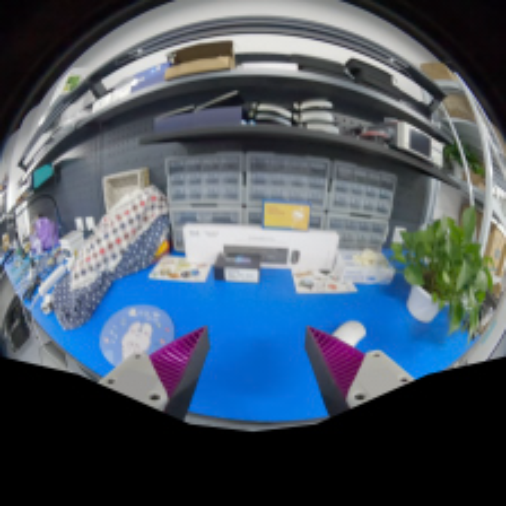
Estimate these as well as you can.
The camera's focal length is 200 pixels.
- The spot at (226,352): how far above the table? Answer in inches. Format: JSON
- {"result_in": 0.0}
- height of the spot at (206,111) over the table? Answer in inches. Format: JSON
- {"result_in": 20.2}
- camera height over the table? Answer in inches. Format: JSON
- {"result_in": 14.5}
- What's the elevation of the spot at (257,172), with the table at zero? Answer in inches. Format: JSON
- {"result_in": 12.3}
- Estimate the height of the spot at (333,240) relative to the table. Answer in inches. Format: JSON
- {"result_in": 4.7}
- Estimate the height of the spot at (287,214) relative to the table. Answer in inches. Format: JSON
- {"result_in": 7.7}
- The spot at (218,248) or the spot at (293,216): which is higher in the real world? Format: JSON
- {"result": "spot at (293,216)"}
